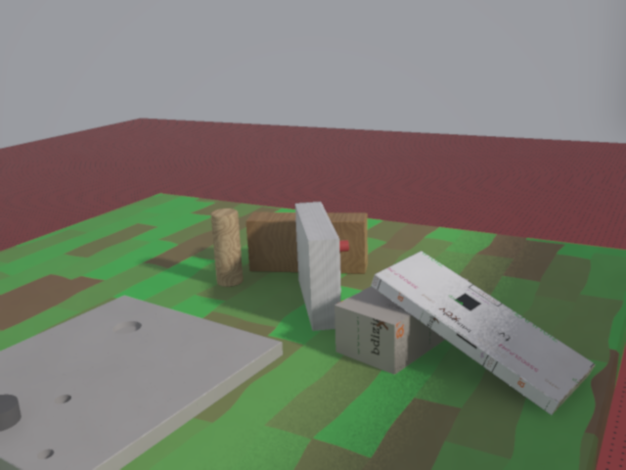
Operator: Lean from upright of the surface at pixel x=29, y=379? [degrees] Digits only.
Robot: 90
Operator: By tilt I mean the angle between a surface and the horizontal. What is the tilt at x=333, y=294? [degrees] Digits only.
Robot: 90
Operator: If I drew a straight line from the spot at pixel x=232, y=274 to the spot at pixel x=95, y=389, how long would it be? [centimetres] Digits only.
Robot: 19
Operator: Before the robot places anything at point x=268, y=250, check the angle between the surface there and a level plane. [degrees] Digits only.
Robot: 90
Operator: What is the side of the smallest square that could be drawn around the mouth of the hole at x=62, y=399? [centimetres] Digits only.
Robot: 1
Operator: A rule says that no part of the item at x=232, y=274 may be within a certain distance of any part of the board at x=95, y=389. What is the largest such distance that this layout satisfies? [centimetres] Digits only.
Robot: 7
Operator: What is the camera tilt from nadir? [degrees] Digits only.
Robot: 71
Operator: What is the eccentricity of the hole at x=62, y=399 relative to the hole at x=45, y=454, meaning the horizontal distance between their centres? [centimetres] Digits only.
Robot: 5
